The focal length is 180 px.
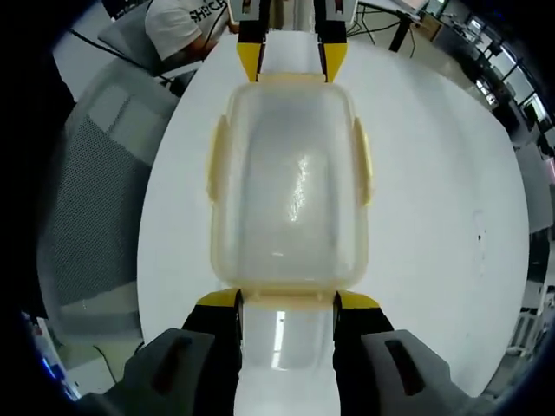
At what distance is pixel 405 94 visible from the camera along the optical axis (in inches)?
10.07

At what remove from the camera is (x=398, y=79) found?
0.27 metres

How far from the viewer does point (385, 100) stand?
0.817 ft

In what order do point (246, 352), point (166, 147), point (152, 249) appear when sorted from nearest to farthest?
point (246, 352) < point (152, 249) < point (166, 147)

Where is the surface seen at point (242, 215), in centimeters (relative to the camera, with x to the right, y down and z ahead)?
(-4.5, 0.5, 19.6)

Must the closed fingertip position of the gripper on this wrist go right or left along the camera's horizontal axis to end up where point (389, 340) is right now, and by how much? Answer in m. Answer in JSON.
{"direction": "right", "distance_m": 0.030}

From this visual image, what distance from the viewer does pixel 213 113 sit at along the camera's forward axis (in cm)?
24.7

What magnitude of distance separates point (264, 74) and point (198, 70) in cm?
28.5

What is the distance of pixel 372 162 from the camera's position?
0.737 feet

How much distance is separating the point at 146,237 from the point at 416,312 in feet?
1.33

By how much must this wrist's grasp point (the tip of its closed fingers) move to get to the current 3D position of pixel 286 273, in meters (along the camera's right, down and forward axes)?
(-0.008, 0.012, 0.063)

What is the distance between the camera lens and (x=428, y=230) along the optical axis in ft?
0.67

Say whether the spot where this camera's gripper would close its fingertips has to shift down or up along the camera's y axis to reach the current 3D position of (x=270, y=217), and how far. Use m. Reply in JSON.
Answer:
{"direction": "up", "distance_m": 0.048}

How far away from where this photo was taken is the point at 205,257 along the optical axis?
20.5cm

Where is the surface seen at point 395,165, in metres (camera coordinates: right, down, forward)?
(0.161, -0.066, 0.224)

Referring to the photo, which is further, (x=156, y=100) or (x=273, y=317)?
(x=156, y=100)

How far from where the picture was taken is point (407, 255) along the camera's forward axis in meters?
0.20

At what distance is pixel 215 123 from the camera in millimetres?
242

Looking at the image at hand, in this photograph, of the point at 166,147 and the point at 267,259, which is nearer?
the point at 267,259

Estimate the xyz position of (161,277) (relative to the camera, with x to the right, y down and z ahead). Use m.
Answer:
(-0.168, 0.092, 0.201)

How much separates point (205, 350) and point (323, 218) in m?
0.17

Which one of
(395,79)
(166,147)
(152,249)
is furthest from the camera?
(395,79)

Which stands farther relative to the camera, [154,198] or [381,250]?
[154,198]

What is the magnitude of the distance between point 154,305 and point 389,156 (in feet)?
1.33

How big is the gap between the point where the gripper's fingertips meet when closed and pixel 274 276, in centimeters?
6.7

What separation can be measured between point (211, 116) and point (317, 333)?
340 mm

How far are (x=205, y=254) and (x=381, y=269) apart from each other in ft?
0.72
